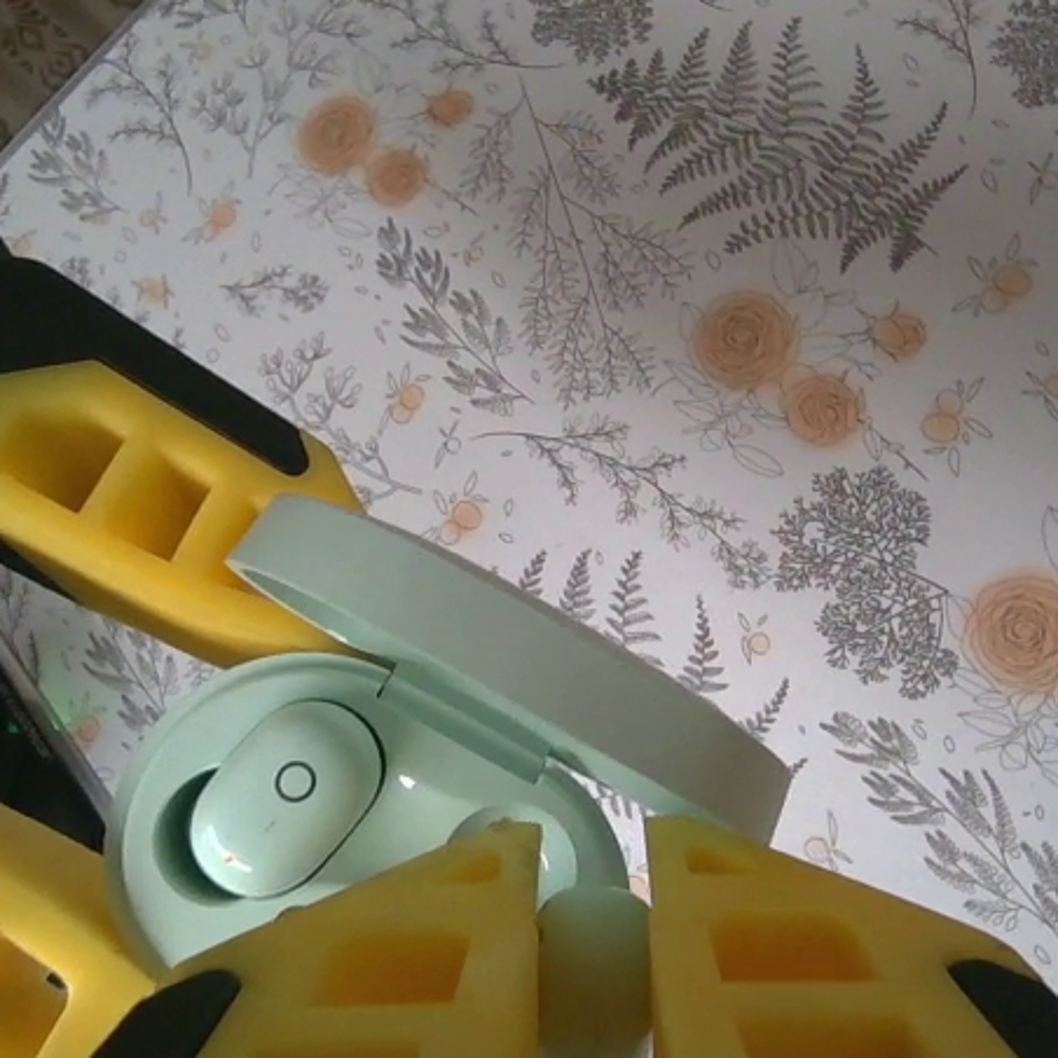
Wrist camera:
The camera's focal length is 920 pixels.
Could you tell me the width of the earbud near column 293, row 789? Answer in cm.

1.5 cm

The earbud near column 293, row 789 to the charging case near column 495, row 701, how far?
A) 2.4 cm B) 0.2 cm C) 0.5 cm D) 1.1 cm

A)

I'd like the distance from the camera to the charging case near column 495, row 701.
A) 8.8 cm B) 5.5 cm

A)

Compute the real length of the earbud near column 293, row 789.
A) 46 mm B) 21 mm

B)

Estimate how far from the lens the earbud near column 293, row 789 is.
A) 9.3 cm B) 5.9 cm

A)

